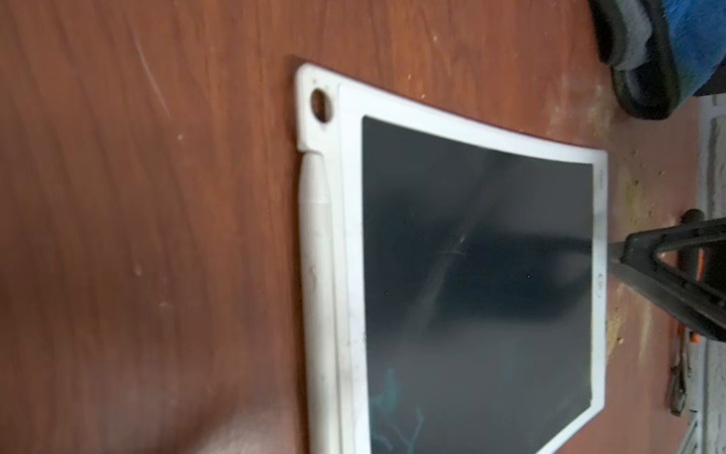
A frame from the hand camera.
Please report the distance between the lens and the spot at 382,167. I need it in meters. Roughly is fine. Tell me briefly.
The depth of the spot at 382,167 is 0.14 m.
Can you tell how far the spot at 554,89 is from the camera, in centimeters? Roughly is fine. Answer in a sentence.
From the lens, the spot at 554,89 is about 24 cm away.
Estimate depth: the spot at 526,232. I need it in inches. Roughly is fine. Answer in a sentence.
From the viewpoint of this photo, the spot at 526,232 is 8 in away.
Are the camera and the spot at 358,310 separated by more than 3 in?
Yes
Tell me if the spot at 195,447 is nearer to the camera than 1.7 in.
No
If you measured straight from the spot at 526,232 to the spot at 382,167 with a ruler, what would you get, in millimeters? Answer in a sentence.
The actual distance between the spot at 526,232 and the spot at 382,167 is close to 104 mm.
